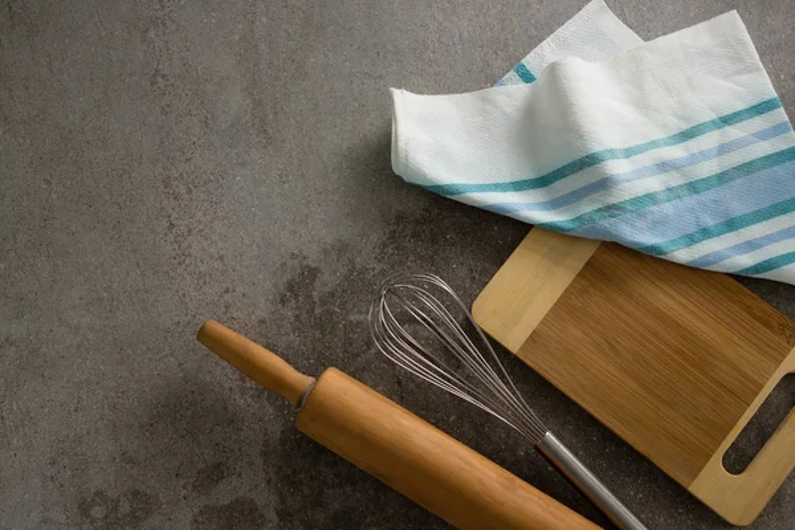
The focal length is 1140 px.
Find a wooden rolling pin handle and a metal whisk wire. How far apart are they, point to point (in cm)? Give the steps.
Wooden rolling pin handle: pixel (255, 362), depth ≈ 85.3 cm
Metal whisk wire: pixel (452, 345), depth ≈ 93.1 cm
Difference in the image plane ≈ 15.2 cm
Depth difference = 93.1 - 85.3 = 7.8 cm
Total distance = sqrt(difference in the image plane^2 + depth difference^2) = sqrt(15.2^2 + 7.8^2) = 17.1 cm
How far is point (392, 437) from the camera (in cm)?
84.0
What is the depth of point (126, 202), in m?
0.968
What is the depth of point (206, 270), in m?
0.957
